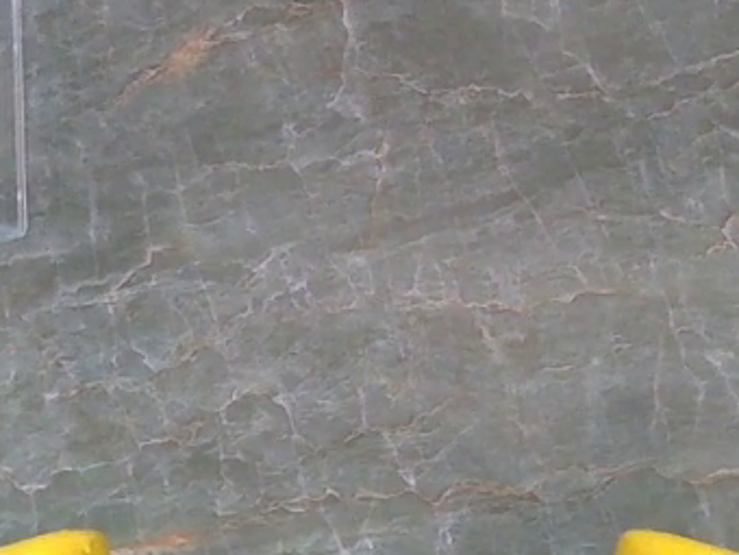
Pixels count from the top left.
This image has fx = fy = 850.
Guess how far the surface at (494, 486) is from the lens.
roughly 0.253 m
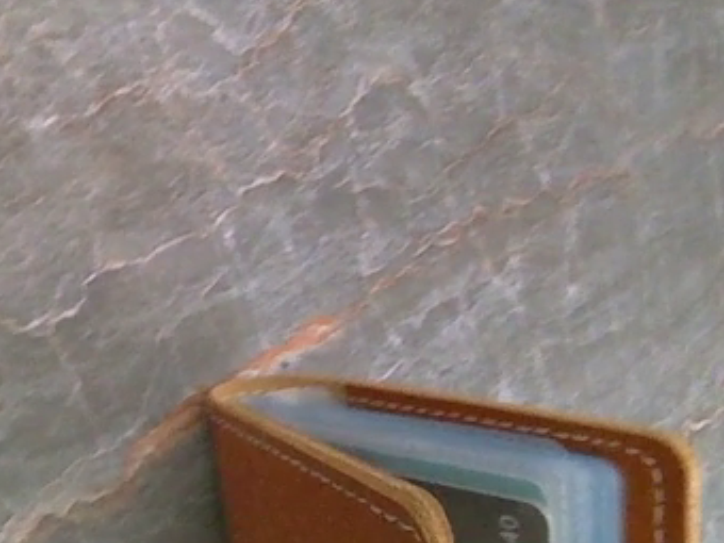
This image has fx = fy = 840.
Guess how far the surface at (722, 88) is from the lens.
roughly 0.278 m
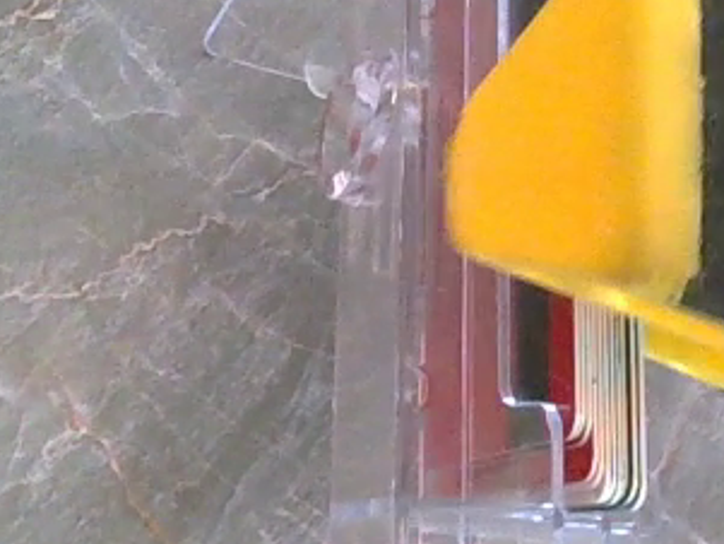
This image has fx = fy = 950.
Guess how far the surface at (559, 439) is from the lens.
roughly 0.096 m
